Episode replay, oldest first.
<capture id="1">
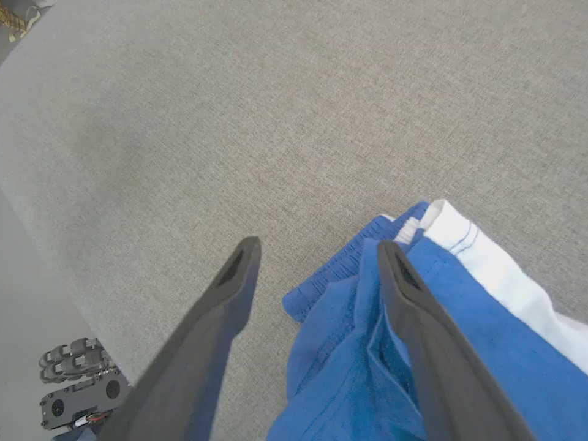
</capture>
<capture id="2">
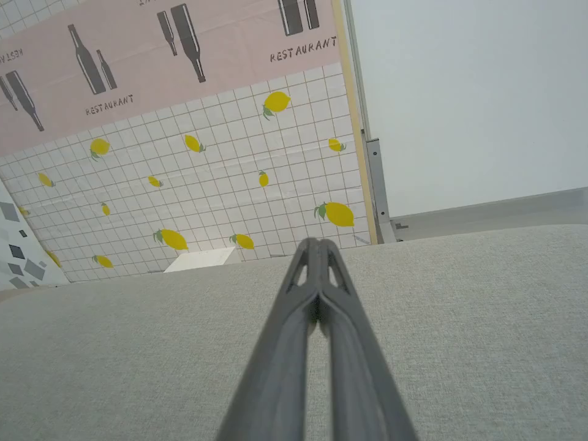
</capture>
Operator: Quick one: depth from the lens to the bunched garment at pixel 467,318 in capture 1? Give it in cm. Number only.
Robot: 13
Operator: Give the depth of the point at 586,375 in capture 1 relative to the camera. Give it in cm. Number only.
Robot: 12
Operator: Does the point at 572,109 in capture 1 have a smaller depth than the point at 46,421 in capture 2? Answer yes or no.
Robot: yes
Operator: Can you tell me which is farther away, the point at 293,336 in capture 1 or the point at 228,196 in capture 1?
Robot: point at 228,196 in capture 1
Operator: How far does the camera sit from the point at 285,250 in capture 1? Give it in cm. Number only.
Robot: 20
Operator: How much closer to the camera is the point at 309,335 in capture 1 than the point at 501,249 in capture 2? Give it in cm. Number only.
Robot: 20
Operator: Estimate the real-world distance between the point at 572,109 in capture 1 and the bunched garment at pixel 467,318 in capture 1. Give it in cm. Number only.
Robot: 16
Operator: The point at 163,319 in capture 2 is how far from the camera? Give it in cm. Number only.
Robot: 37
